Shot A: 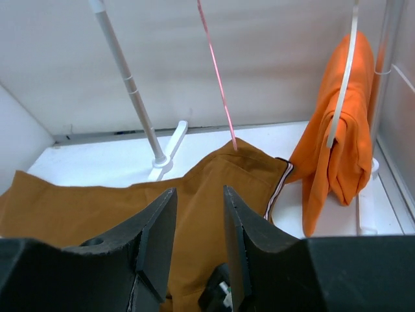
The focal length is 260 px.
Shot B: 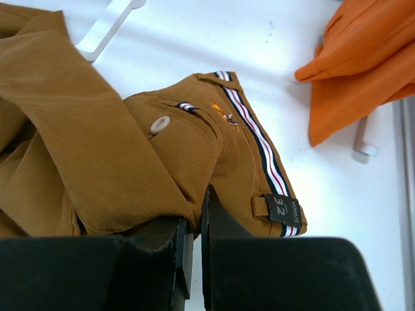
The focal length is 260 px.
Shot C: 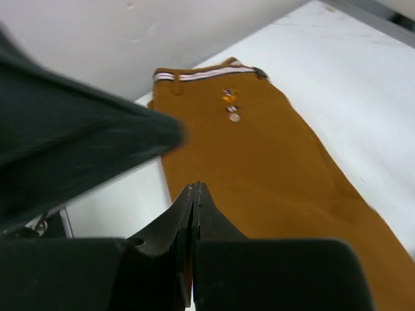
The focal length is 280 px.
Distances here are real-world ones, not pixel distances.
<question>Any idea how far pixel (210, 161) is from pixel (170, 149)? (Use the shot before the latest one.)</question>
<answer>I get 2.1 centimetres.</answer>
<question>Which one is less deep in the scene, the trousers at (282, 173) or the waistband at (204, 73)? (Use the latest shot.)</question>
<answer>The trousers are closer.</answer>
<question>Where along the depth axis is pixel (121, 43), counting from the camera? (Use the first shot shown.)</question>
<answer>I'd say 71.7 centimetres.</answer>
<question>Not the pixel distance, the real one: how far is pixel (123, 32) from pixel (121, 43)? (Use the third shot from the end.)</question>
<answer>Best guess: 3.4 centimetres.</answer>
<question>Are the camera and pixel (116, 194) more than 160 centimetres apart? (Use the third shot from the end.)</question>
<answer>Nope.</answer>
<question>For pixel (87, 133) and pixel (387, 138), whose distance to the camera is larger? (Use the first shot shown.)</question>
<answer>Pixel (87, 133).</answer>
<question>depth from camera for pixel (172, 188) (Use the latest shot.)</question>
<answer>Pixel (172, 188) sits about 40.7 centimetres away.</answer>
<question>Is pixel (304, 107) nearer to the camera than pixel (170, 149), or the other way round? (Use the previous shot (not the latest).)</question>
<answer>It looks like pixel (170, 149) is nearer.</answer>
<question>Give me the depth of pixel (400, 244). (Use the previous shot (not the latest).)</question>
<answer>Somewhere near 40.6 centimetres.</answer>
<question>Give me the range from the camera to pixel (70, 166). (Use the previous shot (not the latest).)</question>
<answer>Maybe 11.2 centimetres.</answer>
